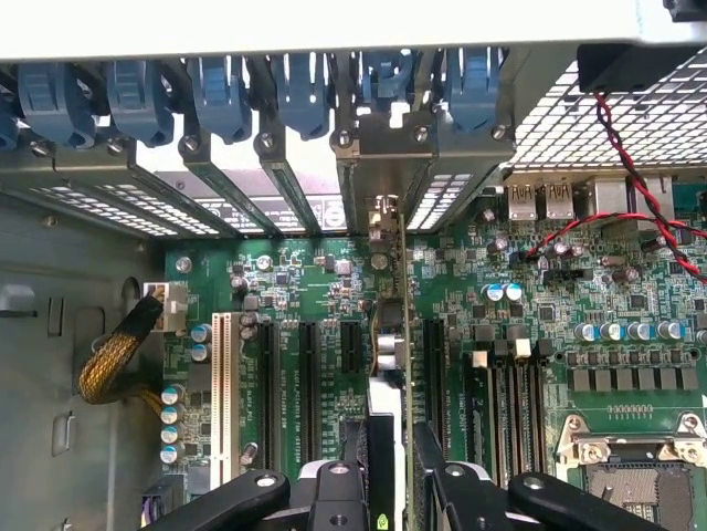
Which of the large green motherboard seen at (552,332) or the blue retaining clips seen at (221,94) is the shorter distance from the camera? blue retaining clips
Which of the gpu seen at (389,332) or point (593,241) is the shorter distance from the camera? gpu seen at (389,332)
Which of point (331,156) or point (675,208) is the shorter distance from the camera? point (331,156)
Which of point (140,446) or point (413,115) is the shorter distance from the camera? point (413,115)
Say how far the gpu seen at (389,332) is from the blue retaining clips seen at (221,94). Give it in cm. 9.4
From this vantage point, how far off is point (158,280)? Give it in cm. 22.9
